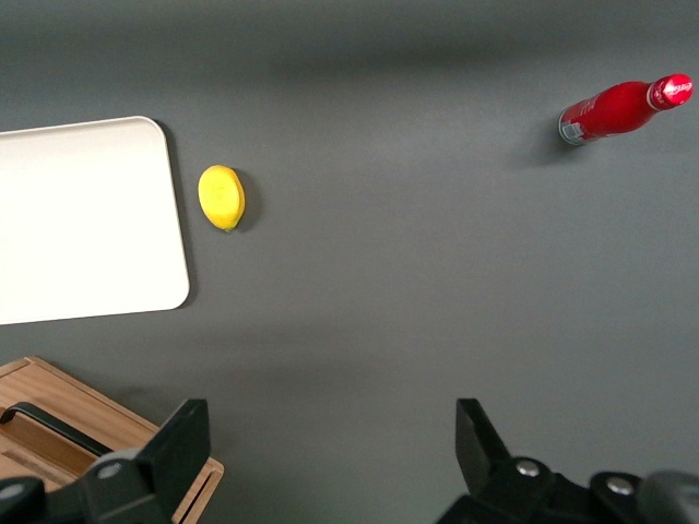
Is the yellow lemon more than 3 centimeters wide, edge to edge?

Yes

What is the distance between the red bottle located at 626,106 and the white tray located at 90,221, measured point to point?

I'd say 67.5 centimeters.

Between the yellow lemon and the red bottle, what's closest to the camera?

Pretty sure it's the red bottle.

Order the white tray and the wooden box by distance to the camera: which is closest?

The wooden box is closest.

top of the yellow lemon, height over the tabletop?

Its top is 3.9 centimeters up.

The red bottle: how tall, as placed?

Its top is 19.1 centimeters up.

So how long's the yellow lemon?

I make the yellow lemon about 8.2 centimeters.

